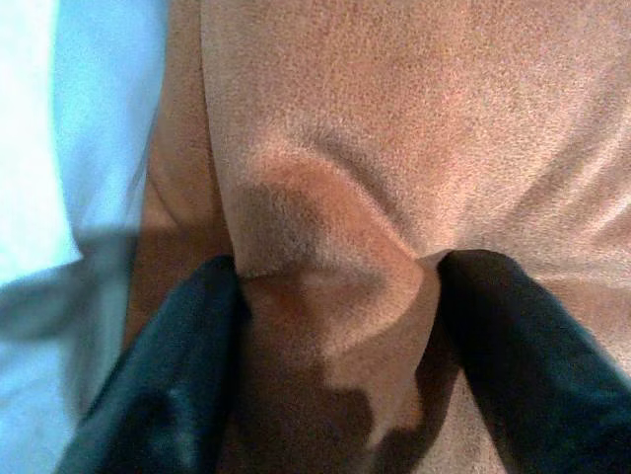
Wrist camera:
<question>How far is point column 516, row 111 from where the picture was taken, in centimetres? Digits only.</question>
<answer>7.8</answer>
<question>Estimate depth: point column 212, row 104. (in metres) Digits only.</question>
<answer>0.078</answer>
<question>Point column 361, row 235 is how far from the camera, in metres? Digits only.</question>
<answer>0.073</answer>
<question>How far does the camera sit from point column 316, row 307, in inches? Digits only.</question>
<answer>2.9</answer>
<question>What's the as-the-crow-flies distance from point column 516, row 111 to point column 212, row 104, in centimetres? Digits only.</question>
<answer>6.0</answer>
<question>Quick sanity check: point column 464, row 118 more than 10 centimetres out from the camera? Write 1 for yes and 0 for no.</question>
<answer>0</answer>
